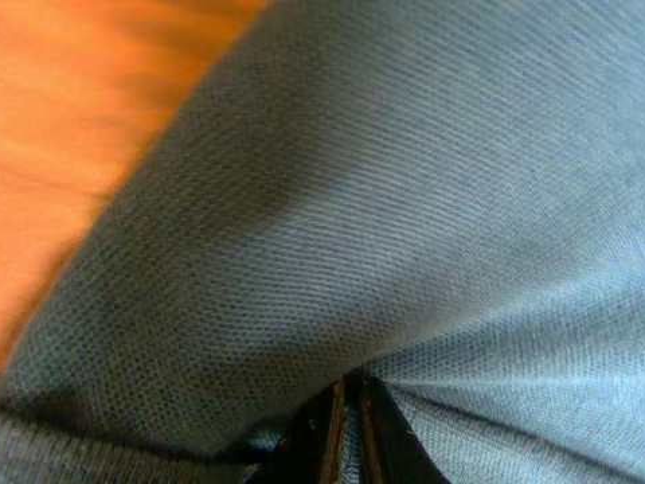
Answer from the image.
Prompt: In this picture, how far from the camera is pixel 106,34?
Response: approx. 7.1cm

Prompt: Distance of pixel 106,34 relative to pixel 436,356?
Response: approx. 8.8cm

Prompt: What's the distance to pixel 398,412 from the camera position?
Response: approx. 7.4cm

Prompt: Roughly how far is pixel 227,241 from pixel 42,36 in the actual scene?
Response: approx. 4.2cm

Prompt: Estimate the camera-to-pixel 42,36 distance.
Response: approx. 6.9cm

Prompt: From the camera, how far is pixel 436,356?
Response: approx. 9.8cm

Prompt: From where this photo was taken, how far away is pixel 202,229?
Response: approx. 8.2cm

